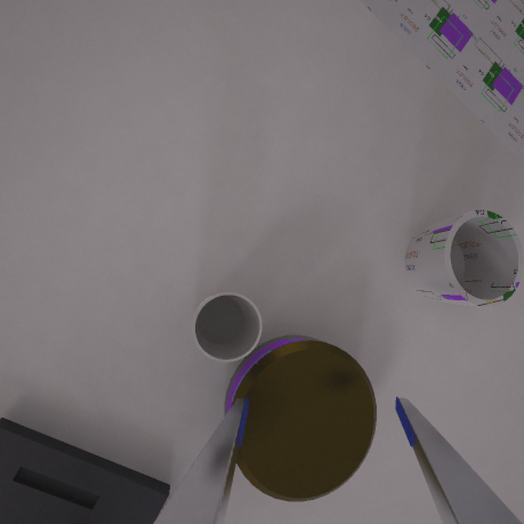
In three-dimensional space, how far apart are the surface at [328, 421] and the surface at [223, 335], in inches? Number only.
3

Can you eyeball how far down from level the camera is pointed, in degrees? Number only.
77

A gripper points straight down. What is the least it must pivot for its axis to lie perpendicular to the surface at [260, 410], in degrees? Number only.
0

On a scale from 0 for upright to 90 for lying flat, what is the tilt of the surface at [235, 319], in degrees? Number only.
90

